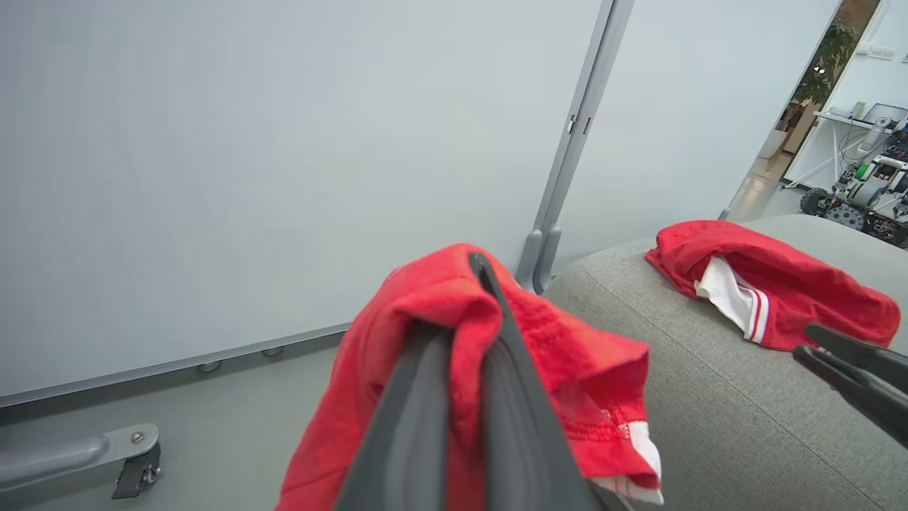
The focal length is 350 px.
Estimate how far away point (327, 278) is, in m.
0.596
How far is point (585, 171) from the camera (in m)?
0.804
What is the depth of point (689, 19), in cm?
72.4
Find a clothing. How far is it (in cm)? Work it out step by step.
Location: (777, 292)
Edge pixels: (749, 339), (793, 248)
Size in the image = sqrt((793 - 749)**2 + (339 - 248)**2) = 101 px
Actual size ~ 11.3 cm
Distance = focal length * actual size / size in the image = 350 * 11.3 / 101 = 39.2 cm
